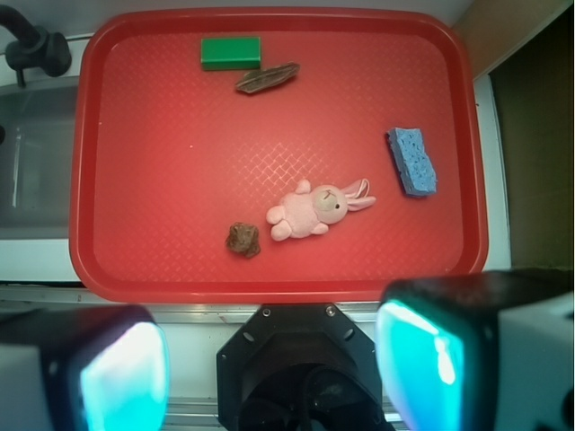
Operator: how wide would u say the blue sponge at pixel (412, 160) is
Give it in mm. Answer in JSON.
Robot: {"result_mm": 31}
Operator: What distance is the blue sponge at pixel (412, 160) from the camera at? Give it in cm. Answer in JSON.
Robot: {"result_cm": 27.8}
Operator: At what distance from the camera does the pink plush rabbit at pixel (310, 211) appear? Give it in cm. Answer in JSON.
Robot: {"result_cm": 26.8}
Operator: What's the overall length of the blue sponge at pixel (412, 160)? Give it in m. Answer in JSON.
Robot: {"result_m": 0.068}
